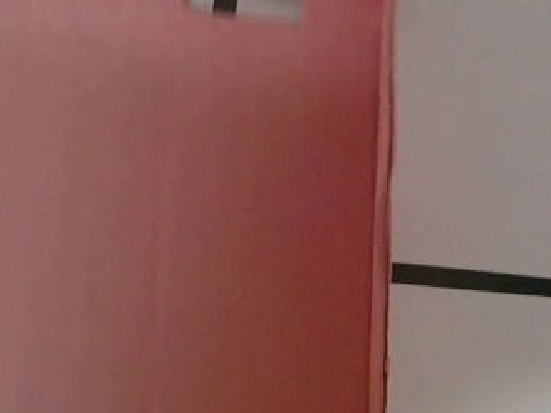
how far the point at (369, 38) from the upright pink panel at (112, 203)
I need it in inches.
Answer: That's roughly 2.1 in.
From the viewpoint of this shot, is the upright pink panel at (112, 203) under 2 in away?
Answer: no
Looking at this photo, what's the depth of the point at (369, 38)? I need it in inches.
Answer: 4.6 in from the camera.
Tell me if the point at (520, 302) is nearer to the camera than 2 in.
Answer: no
What's the distance between the point at (316, 40) and the point at (80, 241)? I need it in inches.
Answer: 2.0 in or so.
Is the point at (375, 110) nearer than 2 in to the camera or not?
Answer: no
depth of the point at (80, 241)
I need it in inches.
Answer: 4.0 in.
